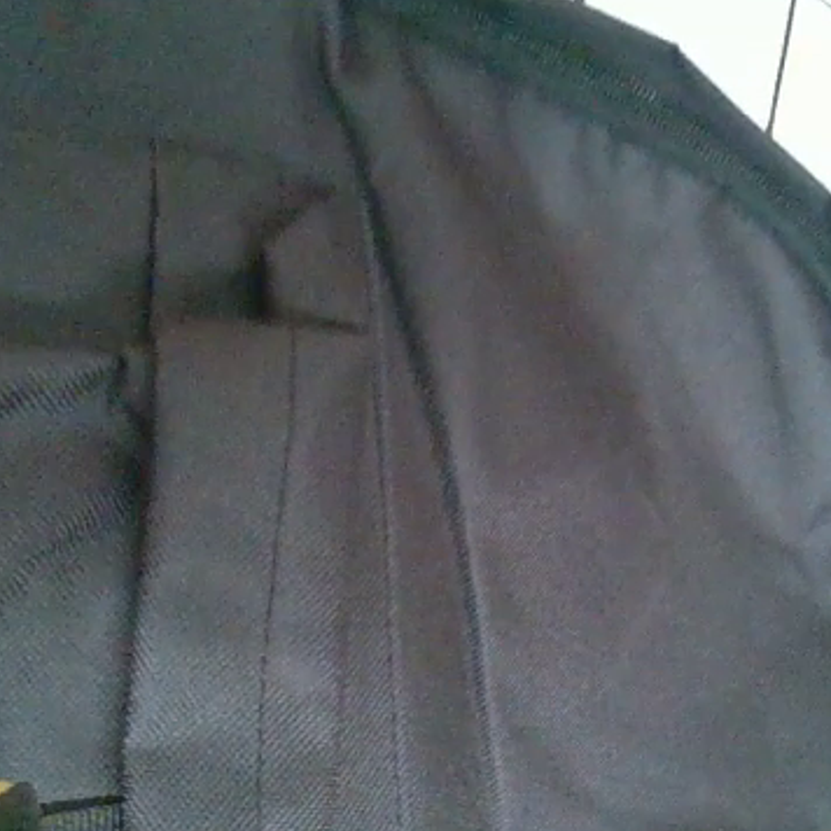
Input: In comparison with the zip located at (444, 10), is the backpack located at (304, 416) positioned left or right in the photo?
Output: left
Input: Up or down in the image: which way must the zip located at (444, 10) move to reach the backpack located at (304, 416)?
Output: down
